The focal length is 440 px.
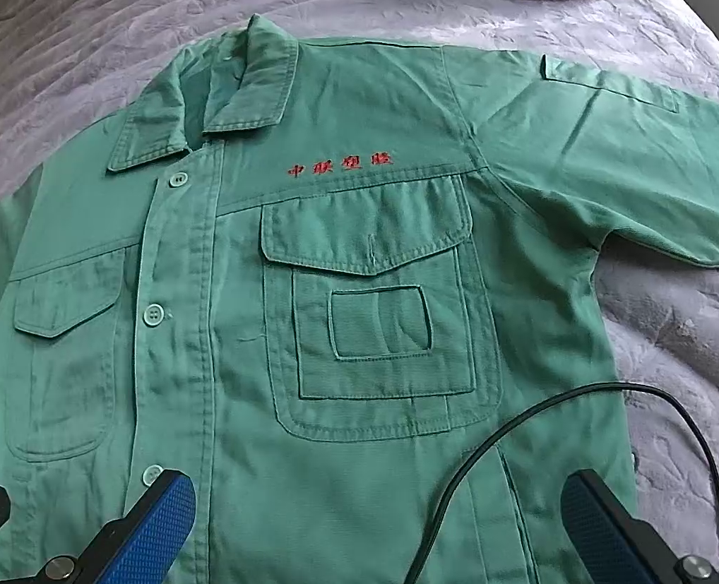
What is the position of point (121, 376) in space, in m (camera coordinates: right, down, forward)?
(-0.157, 0.050, 0.251)

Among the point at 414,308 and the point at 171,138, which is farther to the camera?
the point at 171,138

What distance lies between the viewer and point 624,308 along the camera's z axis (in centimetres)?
22.7

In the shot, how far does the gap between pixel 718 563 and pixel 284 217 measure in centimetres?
34.9

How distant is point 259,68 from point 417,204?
0.201 m

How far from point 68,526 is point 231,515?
0.428ft

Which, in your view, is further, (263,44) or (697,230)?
(263,44)

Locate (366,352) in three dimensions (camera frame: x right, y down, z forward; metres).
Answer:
(0.004, 0.032, 0.233)

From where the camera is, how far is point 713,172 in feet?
0.798

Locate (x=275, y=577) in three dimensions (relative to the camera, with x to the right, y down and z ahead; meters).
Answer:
(-0.044, 0.141, 0.180)

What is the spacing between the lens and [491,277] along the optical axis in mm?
235

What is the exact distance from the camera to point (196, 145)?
1.042 ft

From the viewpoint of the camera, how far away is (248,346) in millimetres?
244

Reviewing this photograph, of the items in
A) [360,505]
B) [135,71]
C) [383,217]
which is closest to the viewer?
[360,505]

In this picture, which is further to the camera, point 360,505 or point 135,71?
point 135,71

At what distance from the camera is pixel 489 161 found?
262mm

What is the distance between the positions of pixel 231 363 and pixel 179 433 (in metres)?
0.052

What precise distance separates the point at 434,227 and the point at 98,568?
23.3 cm

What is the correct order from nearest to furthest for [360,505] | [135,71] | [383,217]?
[360,505] → [383,217] → [135,71]

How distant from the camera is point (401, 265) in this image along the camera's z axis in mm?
247

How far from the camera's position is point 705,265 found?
0.218 m

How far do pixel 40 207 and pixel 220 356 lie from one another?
27.2cm

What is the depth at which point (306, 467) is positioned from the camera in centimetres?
21.0
